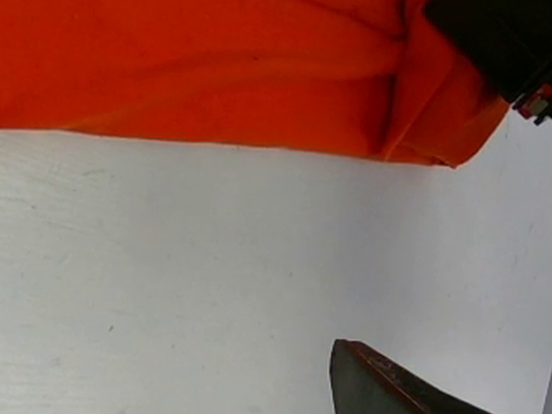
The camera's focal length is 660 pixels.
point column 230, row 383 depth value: 35.8 cm
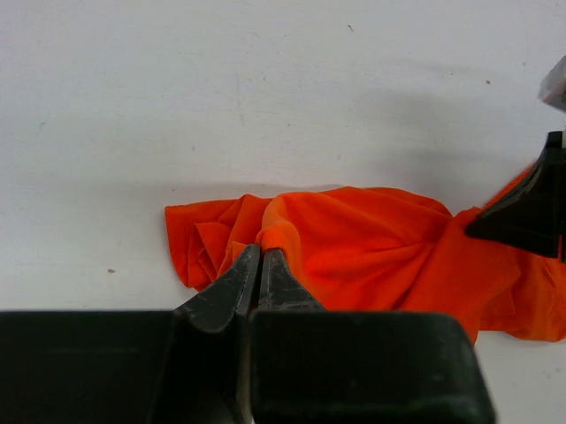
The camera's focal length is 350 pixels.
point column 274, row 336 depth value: 3.1 cm
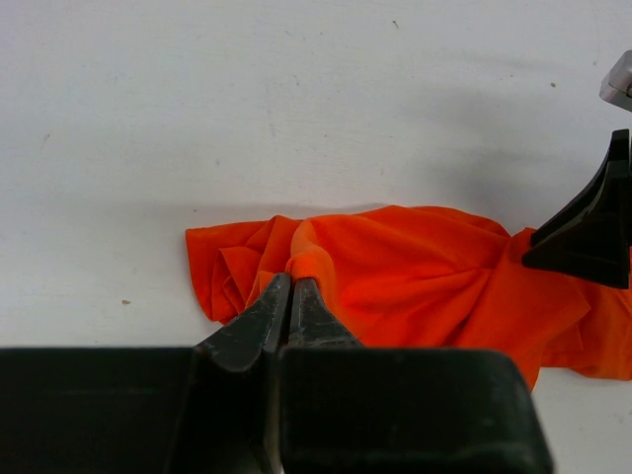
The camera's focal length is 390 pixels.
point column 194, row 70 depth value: 38.6 cm
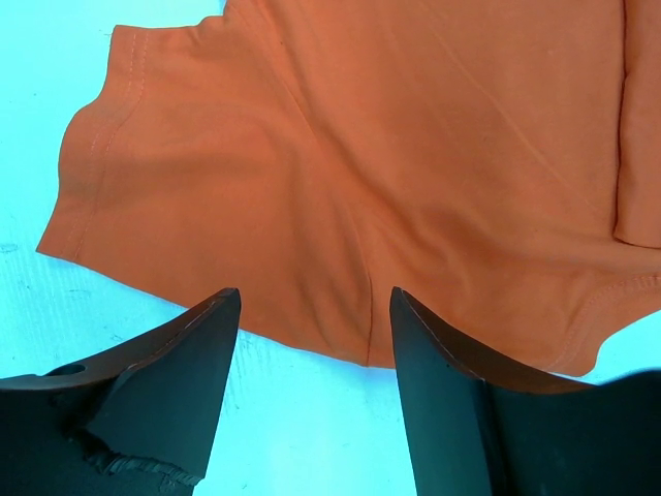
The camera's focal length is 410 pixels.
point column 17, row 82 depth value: 22.0 cm
